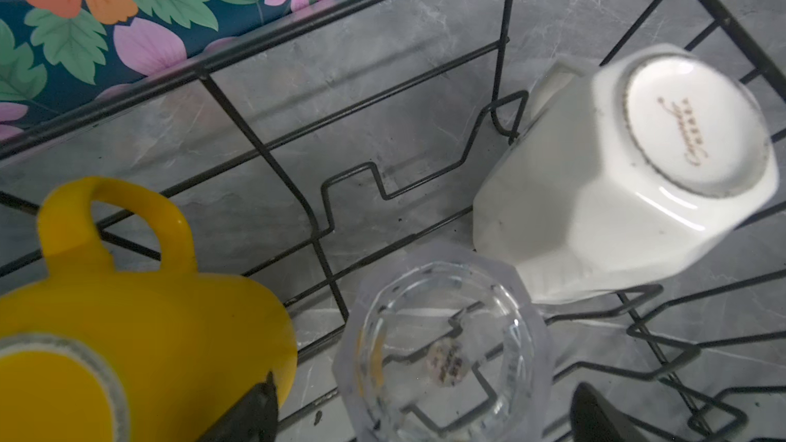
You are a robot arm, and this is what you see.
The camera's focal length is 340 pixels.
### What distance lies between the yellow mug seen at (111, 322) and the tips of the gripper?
8.6 centimetres

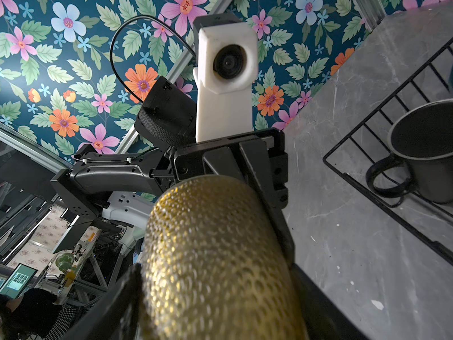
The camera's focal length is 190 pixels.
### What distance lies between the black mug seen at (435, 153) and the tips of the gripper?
26.4 centimetres

